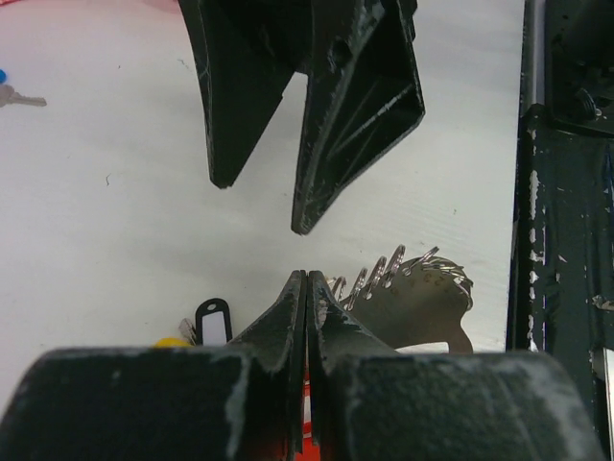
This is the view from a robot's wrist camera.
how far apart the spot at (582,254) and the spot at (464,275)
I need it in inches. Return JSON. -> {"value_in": 3.6}
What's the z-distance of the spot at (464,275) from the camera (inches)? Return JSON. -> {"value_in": 10.2}
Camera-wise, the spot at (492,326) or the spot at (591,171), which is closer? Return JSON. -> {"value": "spot at (492,326)"}
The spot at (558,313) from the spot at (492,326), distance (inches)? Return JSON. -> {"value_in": 1.9}
